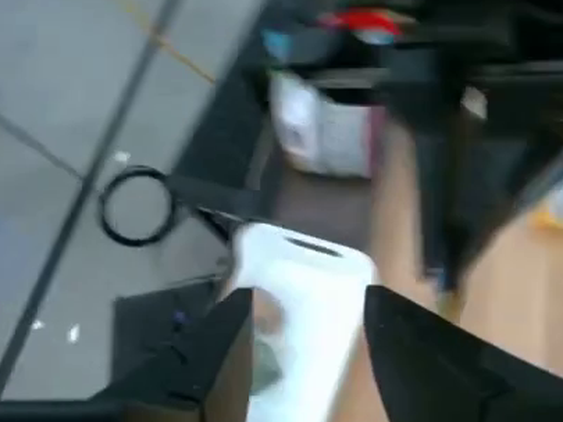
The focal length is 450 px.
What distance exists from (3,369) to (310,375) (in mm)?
1559

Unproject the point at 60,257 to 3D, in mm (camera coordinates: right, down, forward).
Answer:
(-857, 180, 1701)

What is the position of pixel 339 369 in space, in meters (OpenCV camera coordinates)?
(0.057, 0.156, 0.441)

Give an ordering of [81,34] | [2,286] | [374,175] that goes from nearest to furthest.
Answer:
[374,175]
[2,286]
[81,34]

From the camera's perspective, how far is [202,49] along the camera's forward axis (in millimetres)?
1993

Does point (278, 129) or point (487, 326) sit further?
point (278, 129)

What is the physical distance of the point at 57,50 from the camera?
231.0 cm

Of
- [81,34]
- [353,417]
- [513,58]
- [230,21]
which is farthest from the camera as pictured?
[81,34]

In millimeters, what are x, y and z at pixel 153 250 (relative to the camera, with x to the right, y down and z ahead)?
(-459, 142, 1592)

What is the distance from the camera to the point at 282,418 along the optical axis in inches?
17.03

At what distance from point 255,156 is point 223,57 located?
1158 millimetres

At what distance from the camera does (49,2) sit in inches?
99.79

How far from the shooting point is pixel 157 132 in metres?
1.84

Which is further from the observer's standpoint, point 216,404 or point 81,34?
point 81,34

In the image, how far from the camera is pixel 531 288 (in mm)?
431

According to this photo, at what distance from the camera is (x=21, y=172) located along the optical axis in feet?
6.47

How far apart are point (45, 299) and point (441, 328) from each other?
5.992 ft

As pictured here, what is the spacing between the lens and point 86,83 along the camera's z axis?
2.12 meters

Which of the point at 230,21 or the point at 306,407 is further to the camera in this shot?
the point at 230,21

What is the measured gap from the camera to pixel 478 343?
7.4cm

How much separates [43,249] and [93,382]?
61.2 cm

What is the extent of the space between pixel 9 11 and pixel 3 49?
0.33 meters

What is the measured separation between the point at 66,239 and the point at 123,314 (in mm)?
944
